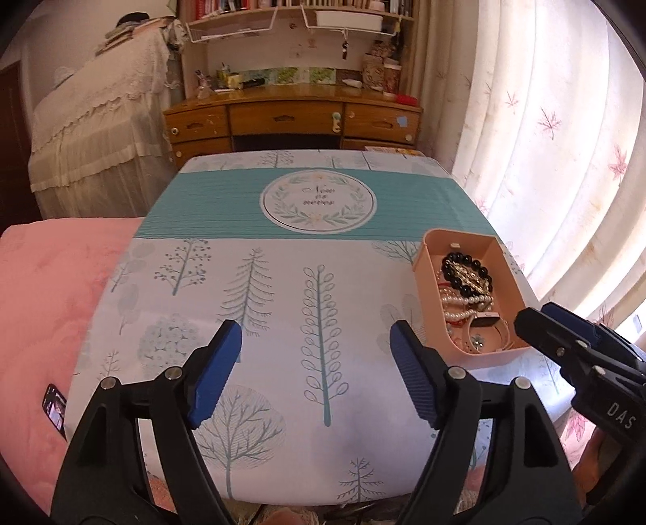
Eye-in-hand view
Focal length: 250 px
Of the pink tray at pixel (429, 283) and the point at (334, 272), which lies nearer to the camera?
pink tray at pixel (429, 283)
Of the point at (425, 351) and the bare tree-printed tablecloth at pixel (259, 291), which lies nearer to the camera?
point at (425, 351)
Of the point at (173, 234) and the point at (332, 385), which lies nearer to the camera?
point at (332, 385)
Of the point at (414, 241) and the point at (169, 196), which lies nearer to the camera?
point at (414, 241)
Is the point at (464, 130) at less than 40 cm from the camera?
no
